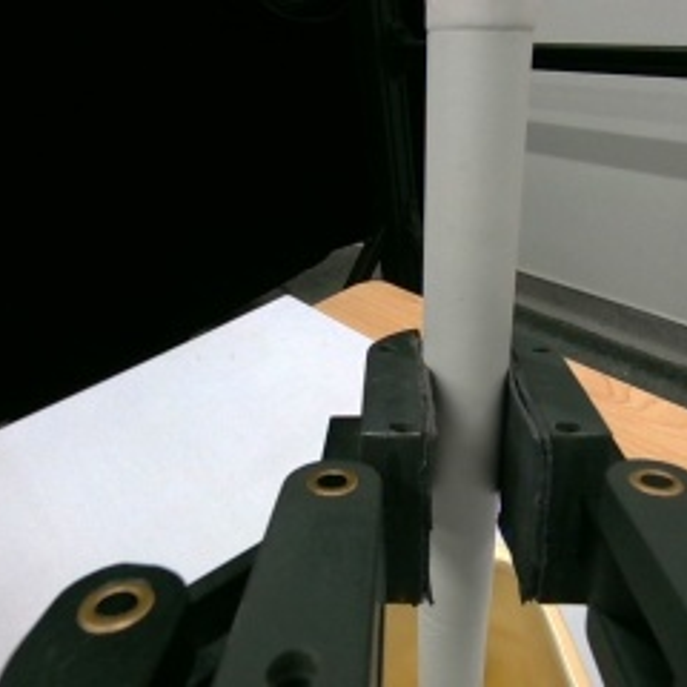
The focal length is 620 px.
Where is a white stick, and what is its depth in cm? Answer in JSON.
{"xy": [479, 30], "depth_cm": 7.3}
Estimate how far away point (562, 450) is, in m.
0.075
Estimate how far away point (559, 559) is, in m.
0.078
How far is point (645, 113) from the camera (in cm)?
127.7
